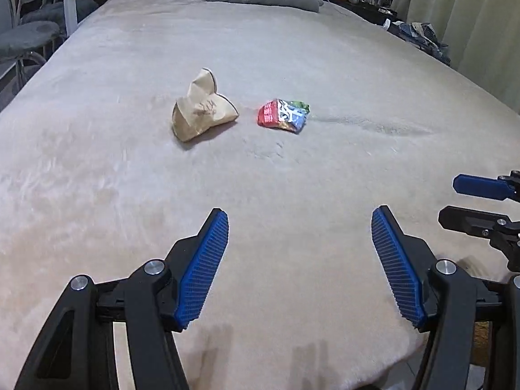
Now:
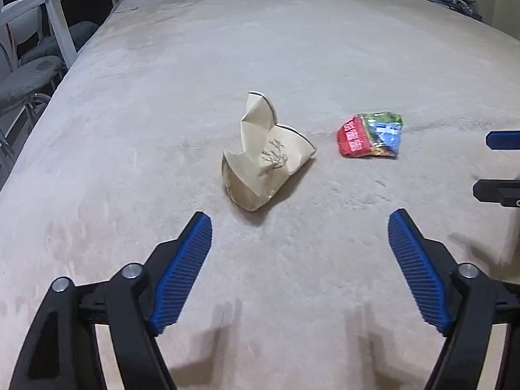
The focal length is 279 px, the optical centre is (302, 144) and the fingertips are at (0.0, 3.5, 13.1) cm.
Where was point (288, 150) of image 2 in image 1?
[218, 108]
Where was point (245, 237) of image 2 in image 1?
[176, 155]
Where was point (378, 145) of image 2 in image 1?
[285, 121]
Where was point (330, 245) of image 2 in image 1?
[229, 172]
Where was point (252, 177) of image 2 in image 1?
[188, 113]
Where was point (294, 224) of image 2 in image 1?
[210, 155]
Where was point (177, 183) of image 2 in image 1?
[142, 119]
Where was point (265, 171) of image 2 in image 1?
[197, 113]
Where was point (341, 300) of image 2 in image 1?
[226, 202]
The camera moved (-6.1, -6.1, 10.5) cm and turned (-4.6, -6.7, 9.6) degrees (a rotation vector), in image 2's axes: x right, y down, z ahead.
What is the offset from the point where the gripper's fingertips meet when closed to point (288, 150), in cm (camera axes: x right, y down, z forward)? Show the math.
Match in image 1: (218, 108)
Lens distortion: small
With the camera's turn undone = (218, 108) rotated by (4.6, 6.7, -9.6) degrees = (245, 98)
Shift in y = 98 - 150 = -52 px
Pixels from centre = 98 - 144 = -46 px
Depth = (focal length · move down - pixels from centre · move ahead) / shift = (279 · (-6.1) - (-46) · 10.5) / (-52) = (-1701.9 - (-483)) / (-52) = -1218.9 / (-52) = 23.4 cm
Right of the camera = (x - centre x) · depth / focal length = (288 - 302) · 23.4 / 279 = -1.2 cm
Down from the camera = (y - centre y) · depth / focal length = (150 - 144) · 23.4 / 279 = 0.5 cm
Offset = (right, down, depth) - fingertips = (-1.2, 0.5, 23.4) - (0.0, 3.5, 13.1) = (-1.2, -3.0, 10.3) cm
Is that point where the fingertips would close? no
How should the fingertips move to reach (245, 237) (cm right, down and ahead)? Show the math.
Match in image 1: (176, 155)
Lens distortion: small
With the camera's turn undone = (176, 155) rotated by (4.6, 6.7, -9.6) degrees = (215, 150)
Shift in y = 150 - 237 = -87 px
Pixels from centre = 150 - 144 = 6 px
Depth = (focal length · move down - pixels from centre · move ahead) / shift = (279 · (-6.1) - 6 · 10.5) / (-87) = (-1701.9 - 63) / (-87) = -1764.9 / (-87) = 20.3 cm
Right of the camera ≈ -4.4 cm
Down from the camera ≈ 7.1 cm
Offset = (right, down, depth) - fingertips = (-4.4, 7.1, 20.3) - (0.0, 3.5, 13.1) = (-4.4, 3.6, 7.2) cm
Is that point where the fingertips would close? no
